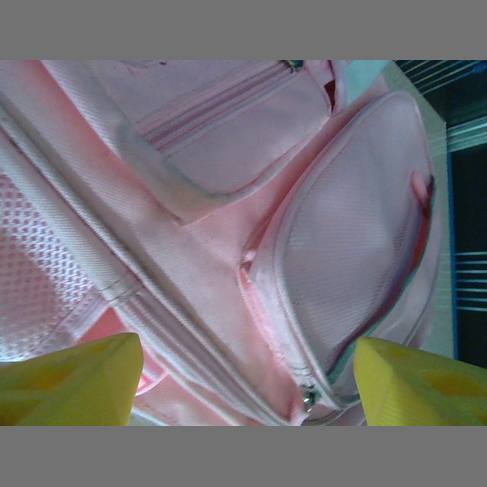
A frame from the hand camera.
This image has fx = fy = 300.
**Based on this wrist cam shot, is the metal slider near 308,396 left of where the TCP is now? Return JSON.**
{"answer": false}

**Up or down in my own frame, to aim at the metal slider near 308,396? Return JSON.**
{"answer": "down"}

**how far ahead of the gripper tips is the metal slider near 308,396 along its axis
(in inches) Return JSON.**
{"answer_in": 1.2}

